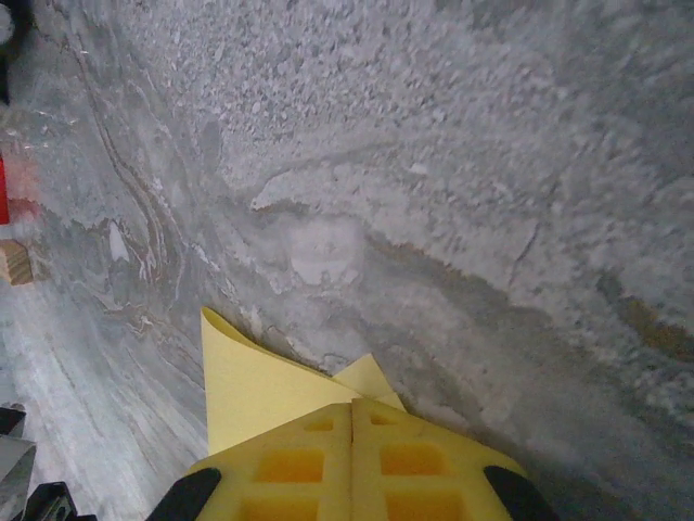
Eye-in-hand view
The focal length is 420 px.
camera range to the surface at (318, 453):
70 mm.
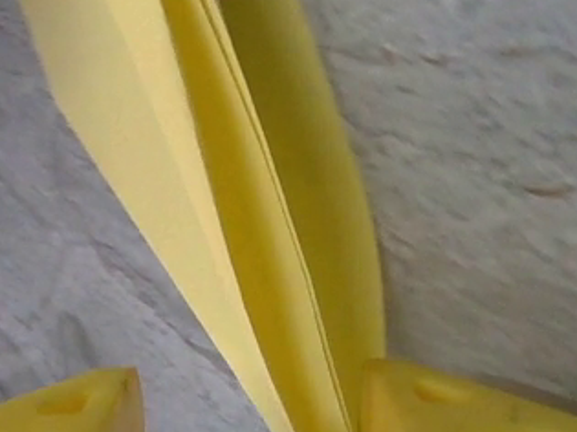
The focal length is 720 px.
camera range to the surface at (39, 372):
264 mm.
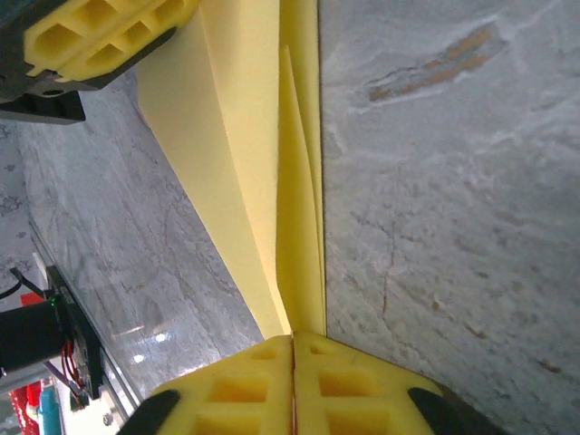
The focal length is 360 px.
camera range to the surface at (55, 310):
367 mm.
